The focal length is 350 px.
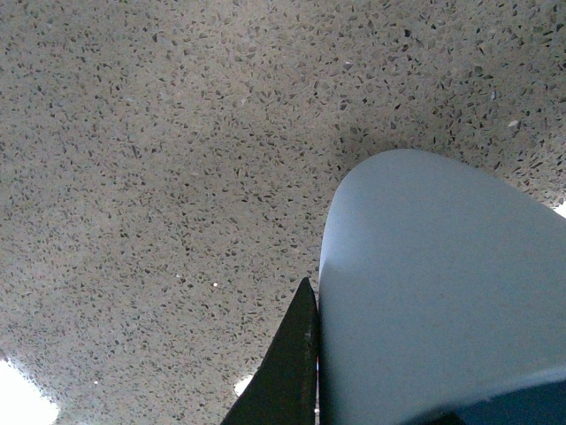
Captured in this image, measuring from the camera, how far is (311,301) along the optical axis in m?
0.09

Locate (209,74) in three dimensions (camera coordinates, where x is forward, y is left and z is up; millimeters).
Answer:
(162, 34, 66)

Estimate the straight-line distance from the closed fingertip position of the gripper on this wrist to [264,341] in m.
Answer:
0.11

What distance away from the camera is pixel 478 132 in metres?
0.15

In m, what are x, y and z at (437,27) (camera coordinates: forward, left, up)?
(0.139, -0.062, 0.076)

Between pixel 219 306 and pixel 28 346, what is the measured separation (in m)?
0.14

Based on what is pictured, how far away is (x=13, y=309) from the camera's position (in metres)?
0.23

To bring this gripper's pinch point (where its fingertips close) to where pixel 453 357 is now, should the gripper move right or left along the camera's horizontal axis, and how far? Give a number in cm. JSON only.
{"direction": "right", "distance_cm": 1.7}

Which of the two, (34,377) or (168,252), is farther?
(34,377)

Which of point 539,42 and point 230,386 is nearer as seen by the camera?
point 539,42

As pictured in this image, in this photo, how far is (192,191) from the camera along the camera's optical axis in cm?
17.9

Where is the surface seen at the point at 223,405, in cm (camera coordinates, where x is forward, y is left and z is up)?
(21.5, 3.6, -11.5)

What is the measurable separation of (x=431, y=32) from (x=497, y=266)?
0.381 feet

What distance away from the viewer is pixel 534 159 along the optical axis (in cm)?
14.6

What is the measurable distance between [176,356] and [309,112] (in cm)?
16.0

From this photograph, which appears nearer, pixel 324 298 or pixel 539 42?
pixel 324 298

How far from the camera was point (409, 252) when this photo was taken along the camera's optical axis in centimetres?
7.3

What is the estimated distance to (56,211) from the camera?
0.652 feet

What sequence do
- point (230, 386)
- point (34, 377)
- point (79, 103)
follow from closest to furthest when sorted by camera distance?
point (79, 103) < point (230, 386) < point (34, 377)

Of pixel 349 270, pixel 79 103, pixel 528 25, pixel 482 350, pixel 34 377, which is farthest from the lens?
pixel 34 377

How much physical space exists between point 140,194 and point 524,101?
0.595ft

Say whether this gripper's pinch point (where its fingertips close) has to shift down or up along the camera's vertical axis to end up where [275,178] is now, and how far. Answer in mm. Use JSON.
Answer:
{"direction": "up", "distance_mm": 40}

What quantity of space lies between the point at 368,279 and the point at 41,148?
0.640 ft

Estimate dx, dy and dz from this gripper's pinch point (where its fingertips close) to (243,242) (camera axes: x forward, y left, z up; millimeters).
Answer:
(80, 29, 9)

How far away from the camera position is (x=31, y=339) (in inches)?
9.11

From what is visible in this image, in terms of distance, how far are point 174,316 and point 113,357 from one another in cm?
5.7

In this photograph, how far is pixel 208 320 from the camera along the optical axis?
0.20 m
